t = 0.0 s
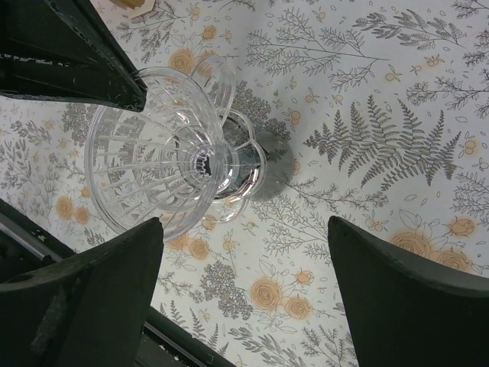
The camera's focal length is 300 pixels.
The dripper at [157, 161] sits 209 millimetres from the camera.
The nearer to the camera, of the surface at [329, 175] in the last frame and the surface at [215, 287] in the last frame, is the surface at [329, 175] in the last frame.
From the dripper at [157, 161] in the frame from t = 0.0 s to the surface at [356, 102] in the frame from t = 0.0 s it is 236 millimetres.
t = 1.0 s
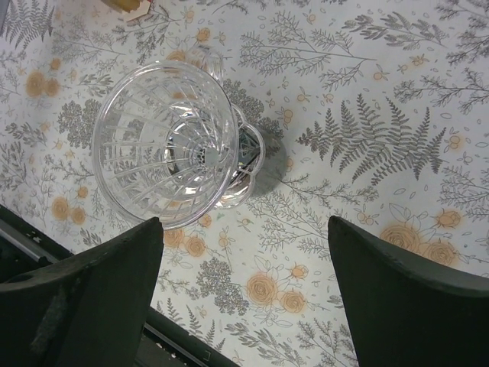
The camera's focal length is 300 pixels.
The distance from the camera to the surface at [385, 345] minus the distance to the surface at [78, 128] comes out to -391 millimetres.
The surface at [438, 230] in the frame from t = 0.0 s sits 308 millimetres from the camera.
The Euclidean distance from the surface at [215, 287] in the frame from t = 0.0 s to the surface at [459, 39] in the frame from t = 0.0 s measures 395 millimetres.
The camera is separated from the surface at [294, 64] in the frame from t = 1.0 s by 366 millimetres.
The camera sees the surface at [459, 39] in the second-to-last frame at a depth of 300 millimetres.
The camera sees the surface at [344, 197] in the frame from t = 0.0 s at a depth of 340 millimetres.
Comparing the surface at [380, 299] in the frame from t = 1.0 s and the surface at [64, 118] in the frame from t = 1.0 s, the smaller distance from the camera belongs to the surface at [380, 299] in the frame from t = 1.0 s.
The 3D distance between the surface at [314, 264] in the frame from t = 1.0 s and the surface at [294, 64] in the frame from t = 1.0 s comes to 245 millimetres.
